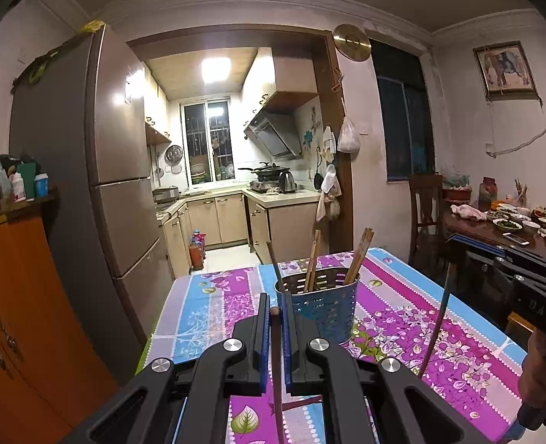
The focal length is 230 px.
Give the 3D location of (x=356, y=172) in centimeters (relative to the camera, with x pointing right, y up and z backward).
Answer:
(60.0, 36.4, -159.0)

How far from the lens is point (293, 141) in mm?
2348

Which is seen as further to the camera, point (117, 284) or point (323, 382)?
point (117, 284)

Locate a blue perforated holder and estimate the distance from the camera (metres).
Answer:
(322, 306), 0.367 metres

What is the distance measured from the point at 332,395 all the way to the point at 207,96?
12.678 feet

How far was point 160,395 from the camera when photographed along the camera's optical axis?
0.048m

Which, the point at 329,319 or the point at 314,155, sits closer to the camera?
the point at 329,319

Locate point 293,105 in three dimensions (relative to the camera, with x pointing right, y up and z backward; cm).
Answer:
(19.8, 113.8, -208.6)

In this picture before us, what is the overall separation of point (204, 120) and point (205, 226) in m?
1.669

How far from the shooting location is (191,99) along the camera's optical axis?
312.8 centimetres

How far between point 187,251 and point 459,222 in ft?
8.127

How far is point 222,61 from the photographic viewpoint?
2.115 metres

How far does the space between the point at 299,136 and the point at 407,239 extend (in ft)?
4.839

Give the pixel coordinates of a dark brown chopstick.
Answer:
(277, 378)

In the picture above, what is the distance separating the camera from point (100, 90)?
1.929 ft

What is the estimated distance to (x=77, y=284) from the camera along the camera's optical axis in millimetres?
678

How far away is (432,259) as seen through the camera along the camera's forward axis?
5.226 feet

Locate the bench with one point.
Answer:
(408, 321)

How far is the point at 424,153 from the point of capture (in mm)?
1908
